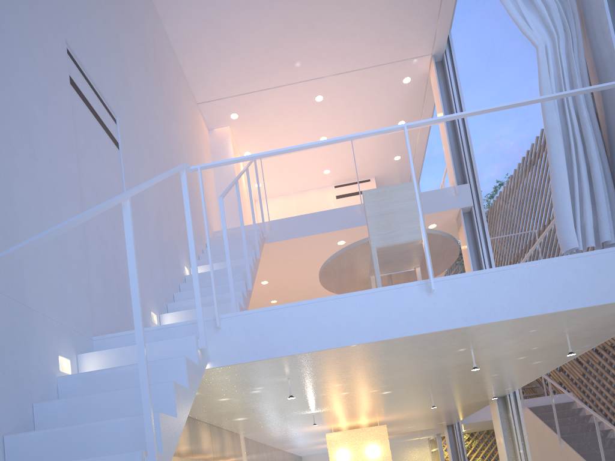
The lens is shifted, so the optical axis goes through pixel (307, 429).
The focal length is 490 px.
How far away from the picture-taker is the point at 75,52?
1776 mm

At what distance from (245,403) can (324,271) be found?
67 centimetres

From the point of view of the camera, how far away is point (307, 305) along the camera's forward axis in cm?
153

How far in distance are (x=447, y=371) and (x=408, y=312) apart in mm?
721

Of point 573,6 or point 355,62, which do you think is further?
point 355,62

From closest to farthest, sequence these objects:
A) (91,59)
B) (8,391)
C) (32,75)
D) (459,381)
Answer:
(8,391)
(32,75)
(91,59)
(459,381)

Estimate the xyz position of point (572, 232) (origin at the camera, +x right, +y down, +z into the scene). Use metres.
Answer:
(0.84, -0.62, 1.56)

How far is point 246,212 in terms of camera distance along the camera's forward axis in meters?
4.18

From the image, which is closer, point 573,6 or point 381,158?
point 573,6

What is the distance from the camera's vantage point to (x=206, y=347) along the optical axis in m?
1.46

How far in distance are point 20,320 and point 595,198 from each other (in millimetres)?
1733

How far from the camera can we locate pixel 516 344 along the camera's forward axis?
1.80 meters

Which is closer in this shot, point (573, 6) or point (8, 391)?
point (8, 391)

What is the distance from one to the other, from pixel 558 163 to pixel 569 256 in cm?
36

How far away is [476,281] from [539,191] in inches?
194

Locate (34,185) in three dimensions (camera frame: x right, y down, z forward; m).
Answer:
(-0.77, -0.68, 1.39)

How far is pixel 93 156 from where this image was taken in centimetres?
181

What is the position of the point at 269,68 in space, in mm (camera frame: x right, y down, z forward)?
(-267, -2526, 3456)

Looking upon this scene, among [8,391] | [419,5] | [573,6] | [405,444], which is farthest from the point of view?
[405,444]

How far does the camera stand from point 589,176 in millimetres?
1620

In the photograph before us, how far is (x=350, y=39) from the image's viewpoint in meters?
3.32

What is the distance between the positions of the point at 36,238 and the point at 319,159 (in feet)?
14.6

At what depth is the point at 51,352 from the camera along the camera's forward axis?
135 centimetres
